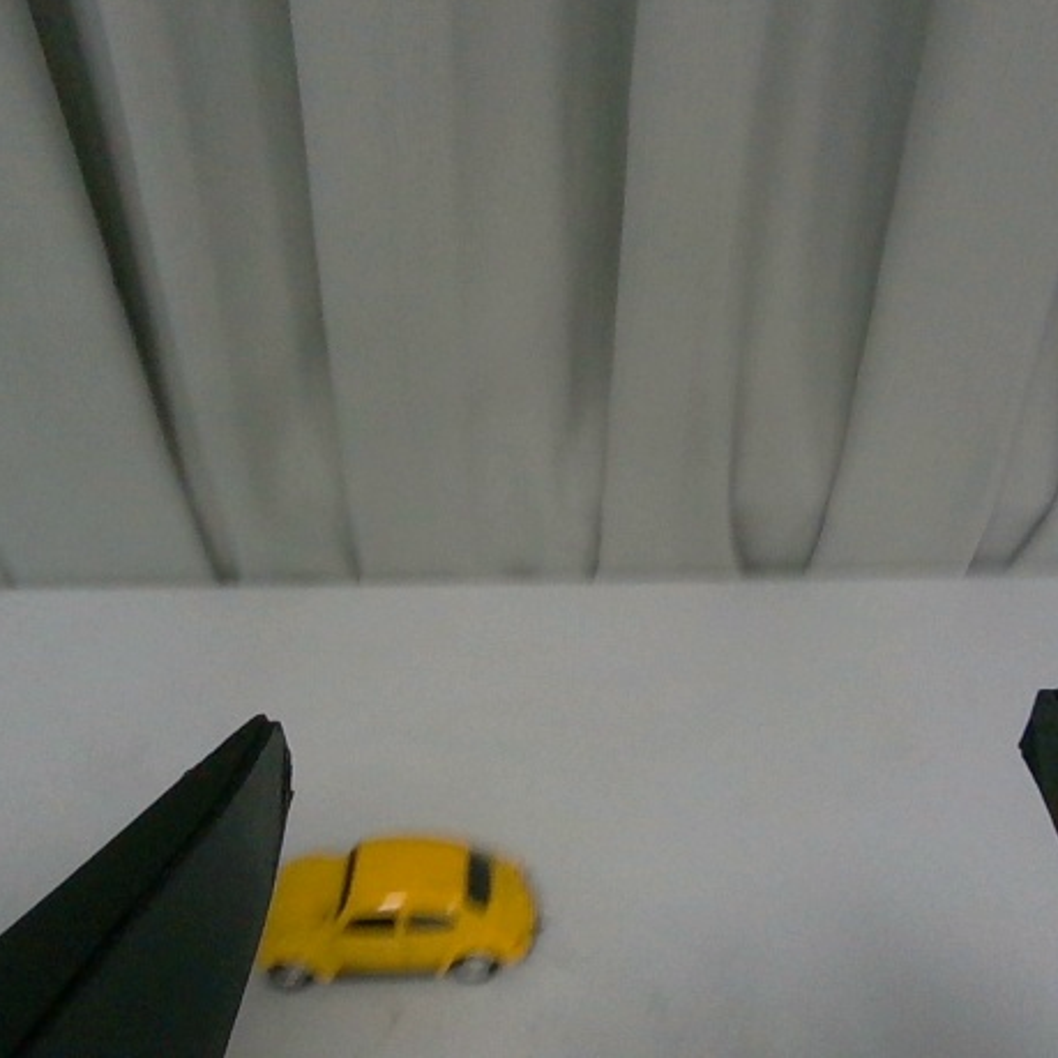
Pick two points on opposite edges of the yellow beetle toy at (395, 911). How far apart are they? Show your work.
Physical size ~ 4.9 cm
Edge pixels: (391, 837), (399, 973)
Size in the image = sqrt((399 - 391)**2 + (973 - 837)**2) = 136 px
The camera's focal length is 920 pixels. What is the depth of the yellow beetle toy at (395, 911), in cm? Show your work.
Distance from the camera = focal length * physical size / size in the image = 920 * 4.9 / 136 = 33.1 cm
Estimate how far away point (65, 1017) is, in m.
0.065
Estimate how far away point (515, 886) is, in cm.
35.8
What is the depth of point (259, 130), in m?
0.417
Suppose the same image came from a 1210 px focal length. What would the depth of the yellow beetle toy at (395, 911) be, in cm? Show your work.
Distance from the camera = focal length * physical size / size in the image = 1210 * 4.9 / 136 = 43.6 cm
